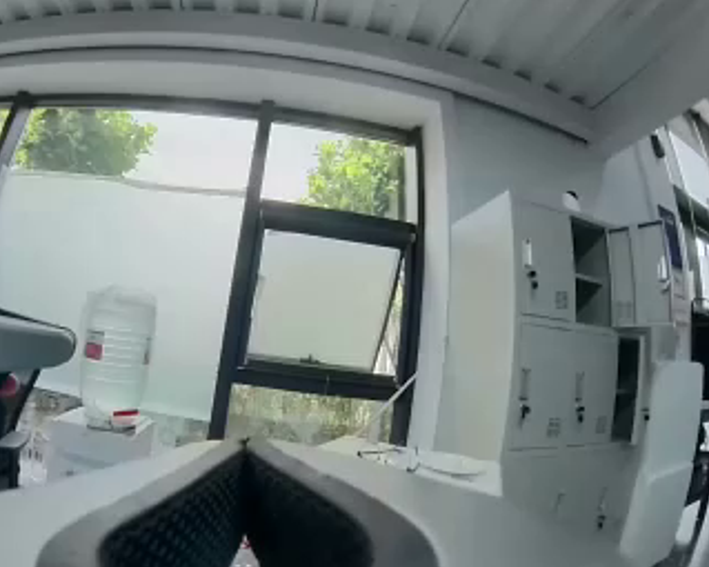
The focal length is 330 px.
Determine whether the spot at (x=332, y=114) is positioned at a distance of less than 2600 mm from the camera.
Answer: yes
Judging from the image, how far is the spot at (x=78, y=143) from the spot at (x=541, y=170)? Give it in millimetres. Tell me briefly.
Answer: The estimated distance from the spot at (x=541, y=170) to the spot at (x=78, y=143) is 2769 mm.
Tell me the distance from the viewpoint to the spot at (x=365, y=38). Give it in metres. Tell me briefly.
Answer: The spot at (x=365, y=38) lies at roughly 1.602 m from the camera.
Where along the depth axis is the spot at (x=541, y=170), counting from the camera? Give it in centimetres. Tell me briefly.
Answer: From the viewpoint of this photo, the spot at (x=541, y=170) is 195.5 cm away.
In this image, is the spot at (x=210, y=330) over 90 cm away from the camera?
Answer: yes
